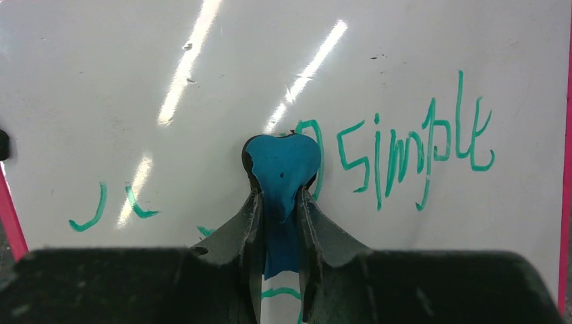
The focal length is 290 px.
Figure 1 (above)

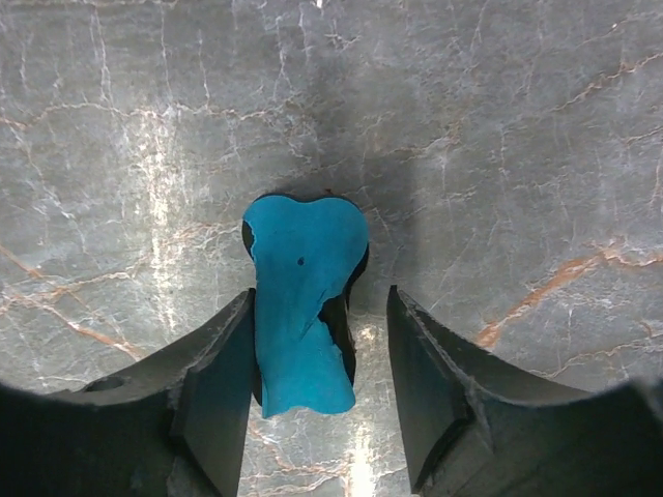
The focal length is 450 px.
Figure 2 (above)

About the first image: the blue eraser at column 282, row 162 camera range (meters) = 0.137
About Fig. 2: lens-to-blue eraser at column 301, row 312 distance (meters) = 0.132
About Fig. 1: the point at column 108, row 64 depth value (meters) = 0.133
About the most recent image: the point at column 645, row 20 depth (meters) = 0.138
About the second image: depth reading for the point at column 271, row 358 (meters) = 0.131
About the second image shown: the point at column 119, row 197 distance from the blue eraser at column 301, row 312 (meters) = 0.073
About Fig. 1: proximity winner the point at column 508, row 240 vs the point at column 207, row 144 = point at column 207, row 144
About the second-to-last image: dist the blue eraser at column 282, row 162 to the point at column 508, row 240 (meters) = 0.166
